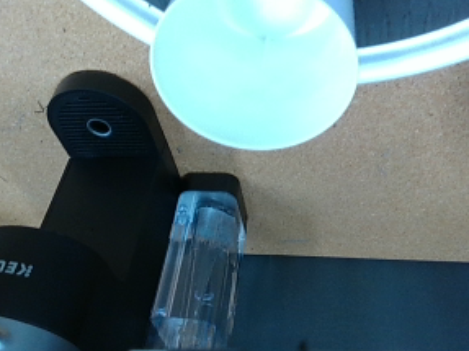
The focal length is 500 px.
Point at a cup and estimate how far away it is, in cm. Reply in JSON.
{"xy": [254, 59], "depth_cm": 23.1}
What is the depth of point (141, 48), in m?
0.504
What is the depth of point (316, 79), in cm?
20.6
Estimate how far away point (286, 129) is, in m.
0.202
